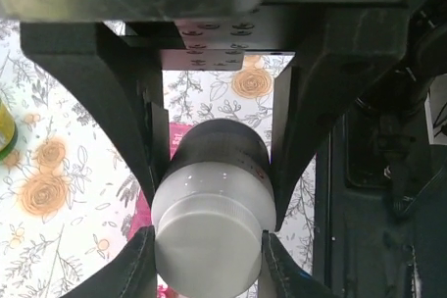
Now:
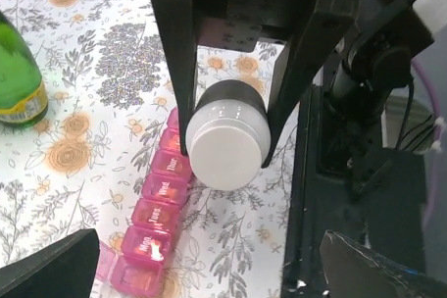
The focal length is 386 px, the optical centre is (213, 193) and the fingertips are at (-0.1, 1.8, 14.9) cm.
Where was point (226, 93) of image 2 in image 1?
[204, 151]
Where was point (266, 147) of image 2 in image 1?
[268, 223]
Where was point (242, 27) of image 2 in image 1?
[215, 53]
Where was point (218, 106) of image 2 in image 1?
[192, 174]
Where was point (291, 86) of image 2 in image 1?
[299, 144]
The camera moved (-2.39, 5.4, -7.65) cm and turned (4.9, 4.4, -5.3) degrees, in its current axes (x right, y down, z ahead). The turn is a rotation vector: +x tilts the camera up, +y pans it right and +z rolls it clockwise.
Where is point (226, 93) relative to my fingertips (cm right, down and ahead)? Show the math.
Match in image 1: (204, 151)
Lens distortion: small
Without the rotation = (204, 151) rotated by (-4.9, -4.4, 5.3) degrees = (177, 182)
Shift in y = 182 − 93 = 89 px
Pixels from centre = 182 − 193 = -11 px
Depth = (focal length × move down − pixels from centre × move ahead) ÷ shift = (386 × 5.4 − (-11) × (-7.65)) ÷ 89 = (2084.4 − 84.15) ÷ 89 = 2000.25 ÷ 89 = 22.5 cm
Right of the camera = (x − centre x) × depth ÷ focal length = (226 − 213) × 22.5 ÷ 386 = 0.8 cm
Down from the camera = (y − centre y) × depth ÷ focal length = (93 − 193) × 22.5 ÷ 386 = -5.8 cm
Offset = (right, down, depth) − fingertips = (0.8, -5.8, 22.5) − (-0.1, 1.8, 14.9) = (0.9, -7.6, 7.6) cm
Would closing now pinch that exact spot? no
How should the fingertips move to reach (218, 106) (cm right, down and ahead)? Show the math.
Match in image 1: (192, 174)
Lens distortion: small
Without the rotation = (192, 174) rotated by (-4.9, -4.4, 5.3) degrees = (162, 204)
Shift in y = 204 − 106 = 98 px
Pixels from centre = 204 − 193 = 11 px
Depth = (focal length × move down − pixels from centre × move ahead) ÷ shift = (386 × 5.4 − 11 × (-7.65)) ÷ 98 = (2084.4 − (-84.15)) ÷ 98 = 2168.55 ÷ 98 = 22.1 cm
Right of the camera = (x − centre x) × depth ÷ focal length = (218 − 213) × 22.1 ÷ 386 = 0.3 cm
Down from the camera = (y − centre y) × depth ÷ focal length = (106 − 193) × 22.1 ÷ 386 = -5.0 cm
Offset = (right, down, depth) − fingertips = (0.3, -5.0, 22.1) − (-0.1, 1.8, 14.9) = (0.4, -6.8, 7.2) cm
Would closing now pinch that exact spot? no
